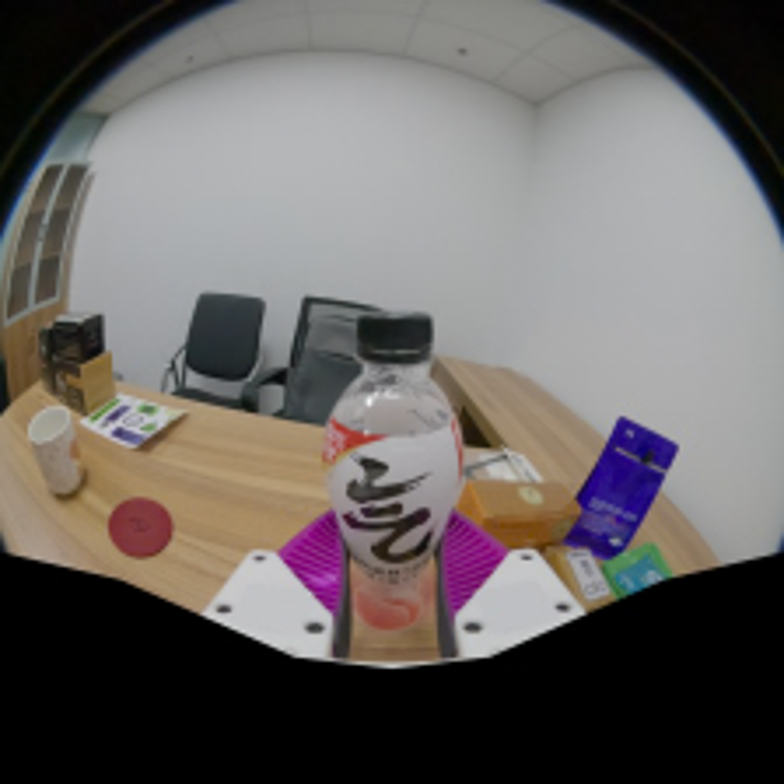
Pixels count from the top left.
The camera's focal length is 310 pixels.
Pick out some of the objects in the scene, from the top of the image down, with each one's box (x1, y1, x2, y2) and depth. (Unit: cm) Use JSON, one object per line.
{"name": "black office chair", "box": [161, 294, 266, 413], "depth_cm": 121.9}
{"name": "black office chair", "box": [259, 298, 378, 424], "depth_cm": 104.8}
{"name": "white and purple package", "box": [564, 416, 679, 560], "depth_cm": 31.4}
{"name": "brown box", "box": [458, 480, 581, 550], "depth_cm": 29.3}

